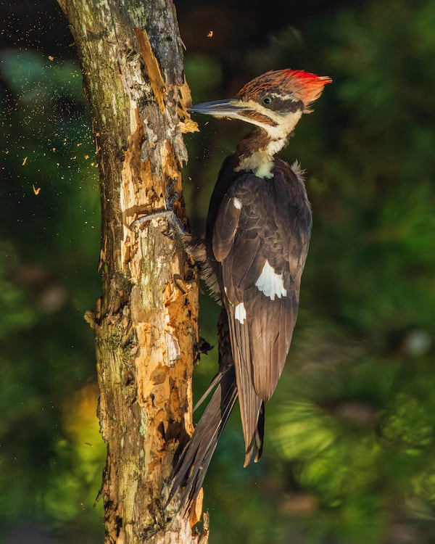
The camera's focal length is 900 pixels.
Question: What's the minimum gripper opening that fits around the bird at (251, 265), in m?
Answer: Looks like 0.093 m.

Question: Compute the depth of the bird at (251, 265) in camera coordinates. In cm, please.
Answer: It's 71.2 cm away.

